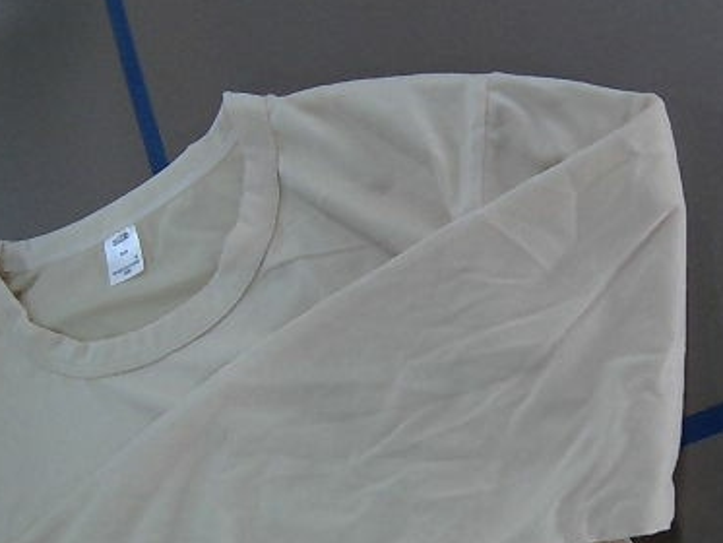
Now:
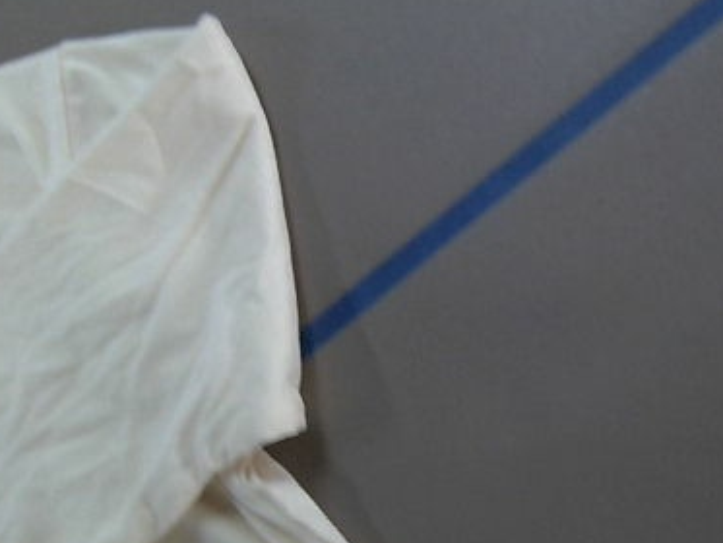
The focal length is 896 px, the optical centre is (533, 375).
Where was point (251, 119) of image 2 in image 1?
[674, 209]
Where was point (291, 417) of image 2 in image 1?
[668, 513]
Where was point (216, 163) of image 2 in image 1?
[632, 245]
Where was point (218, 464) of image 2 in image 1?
[593, 538]
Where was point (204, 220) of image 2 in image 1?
[609, 295]
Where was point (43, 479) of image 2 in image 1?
[402, 487]
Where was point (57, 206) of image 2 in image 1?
[463, 239]
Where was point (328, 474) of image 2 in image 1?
out of view
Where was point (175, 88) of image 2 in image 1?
[609, 162]
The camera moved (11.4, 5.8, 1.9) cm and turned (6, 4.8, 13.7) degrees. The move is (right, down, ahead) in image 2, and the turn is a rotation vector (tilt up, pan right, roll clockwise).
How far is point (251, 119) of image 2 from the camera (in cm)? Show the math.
Match in image 1: (674, 209)
Lens distortion: small
Corrected for the turn = (674, 209) rotated by (-6, -4.8, -13.7) degrees = (566, 286)
Disparity in x = 566 − 251 = 315 px
Pixels from centre = 566 − 533 = 33 px
Depth = (focal length × move right − pixels from centre × move ahead) / disparity = (896 × 11.4 − 33 × 1.9) / 315 = (10214.4 − 62.7) / 315 = 10151.7 / 315 = 32.2 cm
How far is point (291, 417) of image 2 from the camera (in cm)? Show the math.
Match in image 1: (668, 513)
Lens distortion: small
Corrected for the turn = (668, 513) rotated by (-6, -4.8, -13.7) degrees = (635, 580)
Disparity in x = 635 − 291 = 344 px
Pixels from centre = 635 − 533 = 102 px
Depth = (focal length × move right − pixels from centre × move ahead) / disparity = (896 × 11.4 − 102 × 1.9) / 344 = (10214.4 − 193.8) / 344 = 10020.6 / 344 = 29.1 cm
